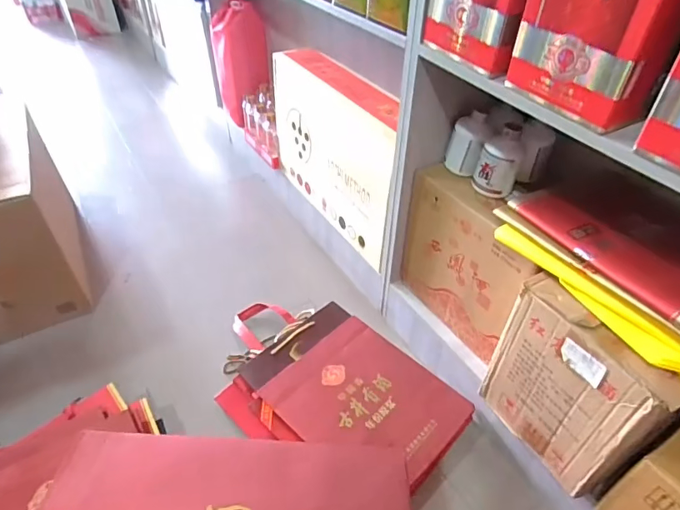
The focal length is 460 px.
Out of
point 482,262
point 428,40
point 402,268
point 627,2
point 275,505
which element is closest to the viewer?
point 275,505

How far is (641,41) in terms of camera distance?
441 millimetres

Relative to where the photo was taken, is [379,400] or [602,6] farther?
[379,400]

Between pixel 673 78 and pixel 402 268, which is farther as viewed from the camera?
pixel 402 268

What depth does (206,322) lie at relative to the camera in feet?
3.611

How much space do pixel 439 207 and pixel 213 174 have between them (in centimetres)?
161.9

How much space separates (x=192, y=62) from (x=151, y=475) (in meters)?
1.967

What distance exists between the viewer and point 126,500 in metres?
0.393

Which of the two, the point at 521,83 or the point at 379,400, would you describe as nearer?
the point at 521,83

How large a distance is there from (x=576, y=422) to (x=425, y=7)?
61.5 centimetres

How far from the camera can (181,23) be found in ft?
6.373

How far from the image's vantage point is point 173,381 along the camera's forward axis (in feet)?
3.181

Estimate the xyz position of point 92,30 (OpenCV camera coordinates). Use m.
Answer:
(-1.281, -1.164, 2.410)

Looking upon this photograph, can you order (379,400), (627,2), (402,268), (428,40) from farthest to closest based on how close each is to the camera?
1. (402,268)
2. (379,400)
3. (428,40)
4. (627,2)

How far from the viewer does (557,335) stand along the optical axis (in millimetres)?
618

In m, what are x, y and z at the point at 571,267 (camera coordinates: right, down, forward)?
(0.307, 0.016, 0.617)

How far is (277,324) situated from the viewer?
3.447ft

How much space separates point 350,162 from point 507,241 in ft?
1.365

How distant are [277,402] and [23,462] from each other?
1.319 ft

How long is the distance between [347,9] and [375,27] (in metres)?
0.090

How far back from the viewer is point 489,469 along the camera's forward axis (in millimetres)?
881

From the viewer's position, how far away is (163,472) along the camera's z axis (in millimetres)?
411

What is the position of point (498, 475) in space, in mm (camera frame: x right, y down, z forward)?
(300, 416, 878)
